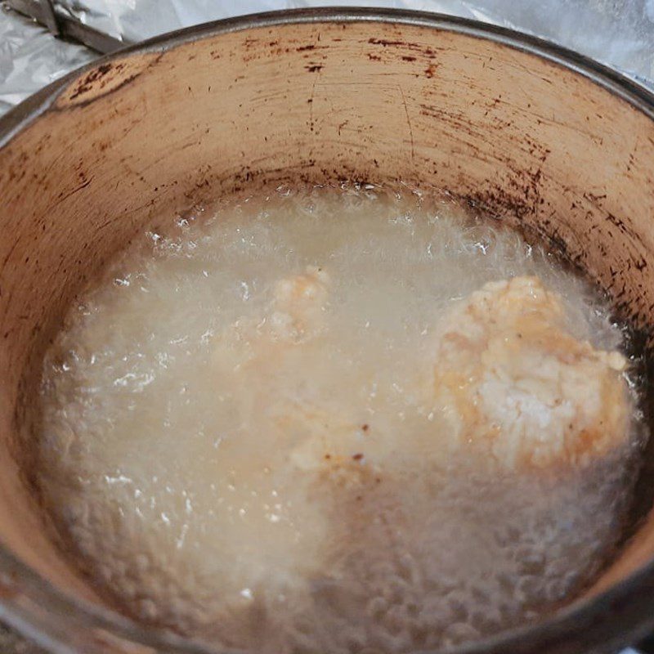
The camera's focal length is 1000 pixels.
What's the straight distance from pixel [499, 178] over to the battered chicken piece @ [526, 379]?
4.4 inches
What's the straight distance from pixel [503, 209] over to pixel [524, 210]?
0.4 inches
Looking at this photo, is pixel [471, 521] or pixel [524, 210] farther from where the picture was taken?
pixel [524, 210]
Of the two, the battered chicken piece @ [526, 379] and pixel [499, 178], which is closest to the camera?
the battered chicken piece @ [526, 379]
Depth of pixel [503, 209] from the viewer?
17.1 inches
